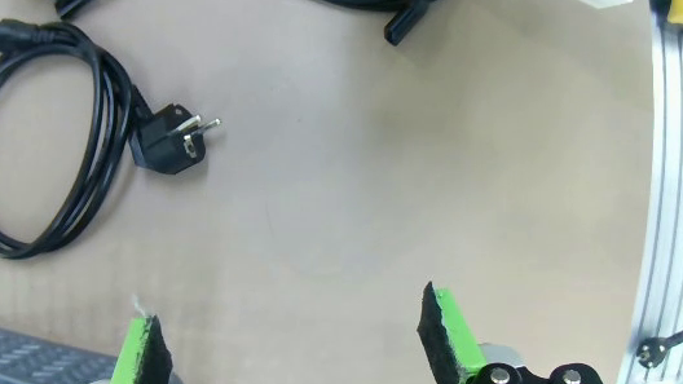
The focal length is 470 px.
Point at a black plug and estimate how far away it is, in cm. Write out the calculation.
Pixel: (166, 140)
Endpoints: (136, 128), (205, 151)
Span in pixels = √((205 - 136)² + (151 - 128)²) = 73 px
True span ≈ 4.3 cm
Depth = focal length · true span / span in pixels = 470 · 4.3 / 73 = 27.7 cm
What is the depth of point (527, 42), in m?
0.27
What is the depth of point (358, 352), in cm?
28.1
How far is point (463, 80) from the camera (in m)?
0.27
